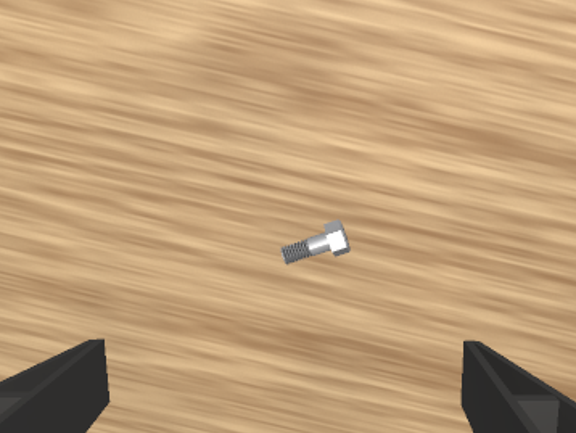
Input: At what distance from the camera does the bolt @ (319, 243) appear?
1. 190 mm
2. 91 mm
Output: 1
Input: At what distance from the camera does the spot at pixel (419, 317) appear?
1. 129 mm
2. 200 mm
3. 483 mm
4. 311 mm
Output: 2
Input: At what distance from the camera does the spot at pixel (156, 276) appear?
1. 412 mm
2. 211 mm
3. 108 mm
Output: 2
